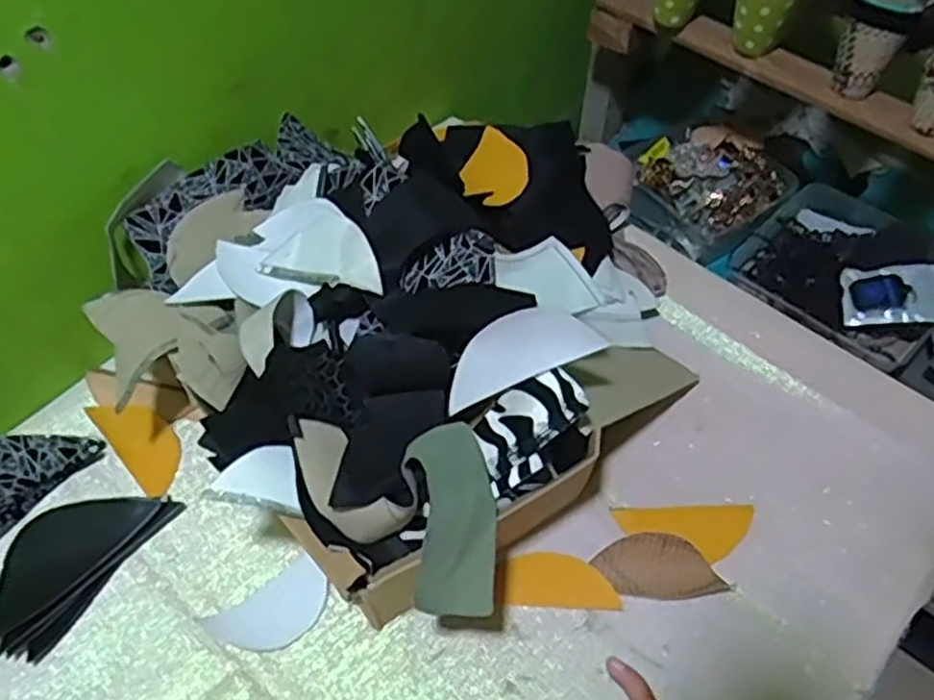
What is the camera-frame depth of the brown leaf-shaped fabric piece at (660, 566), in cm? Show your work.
Edges: (590, 564), (710, 564)
Physical span across the line of sight ≈ 8.7 cm
Span in pixels = 710 - 590 = 120 px
Focal length ≈ 770 px
Distance = focal length · physical span / span in pixels = 770 · 8.7 / 120 = 55.8 cm
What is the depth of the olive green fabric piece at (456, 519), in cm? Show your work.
Edges: (446, 424), (460, 617)
Physical span across the line of sight ≈ 11.7 cm
Span in pixels = √((460 - 446)² + (617 - 424)²) = 194 px
Distance = focal length · physical span / span in pixels = 770 · 11.7 / 194 = 46.4 cm
